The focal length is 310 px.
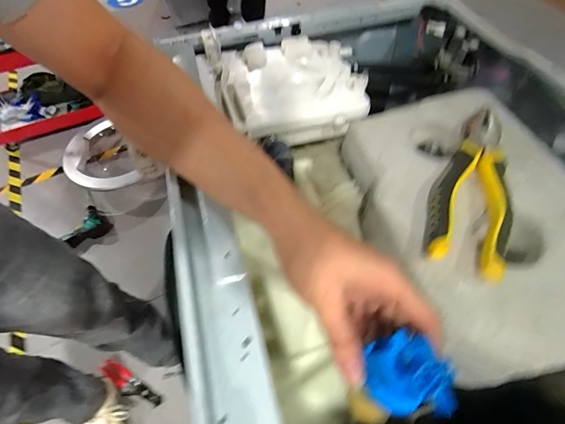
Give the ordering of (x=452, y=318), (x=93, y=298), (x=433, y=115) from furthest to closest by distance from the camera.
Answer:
(x=93, y=298) → (x=433, y=115) → (x=452, y=318)

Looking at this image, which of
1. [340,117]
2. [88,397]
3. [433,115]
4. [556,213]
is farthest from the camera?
[88,397]

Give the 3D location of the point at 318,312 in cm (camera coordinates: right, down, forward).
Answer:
(2.4, 6.9, 21.6)

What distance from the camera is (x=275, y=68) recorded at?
44.1 centimetres

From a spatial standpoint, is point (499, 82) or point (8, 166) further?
point (8, 166)

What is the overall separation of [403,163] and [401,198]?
4.8 centimetres

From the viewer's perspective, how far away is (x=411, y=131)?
13.59 inches

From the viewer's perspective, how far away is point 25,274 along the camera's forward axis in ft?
1.54

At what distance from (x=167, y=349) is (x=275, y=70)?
2.325 feet

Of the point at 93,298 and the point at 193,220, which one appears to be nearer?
the point at 193,220

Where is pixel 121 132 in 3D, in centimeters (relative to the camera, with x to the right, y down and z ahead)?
(-15.2, -7.5, 29.7)

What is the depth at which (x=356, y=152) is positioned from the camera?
344 mm

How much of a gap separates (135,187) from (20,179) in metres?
0.55

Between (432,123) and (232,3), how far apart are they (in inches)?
67.07

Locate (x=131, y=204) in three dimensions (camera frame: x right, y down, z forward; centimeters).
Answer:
(-62.0, -2.9, 129.4)

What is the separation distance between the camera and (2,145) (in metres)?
1.40

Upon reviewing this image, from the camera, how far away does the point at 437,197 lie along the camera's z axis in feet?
0.88

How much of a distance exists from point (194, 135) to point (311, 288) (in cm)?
15.6

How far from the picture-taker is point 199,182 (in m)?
0.27

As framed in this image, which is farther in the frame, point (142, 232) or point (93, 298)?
point (142, 232)

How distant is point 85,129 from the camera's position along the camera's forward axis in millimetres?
1319

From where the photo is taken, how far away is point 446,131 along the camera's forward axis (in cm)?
33.5

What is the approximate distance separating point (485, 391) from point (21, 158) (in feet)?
6.02
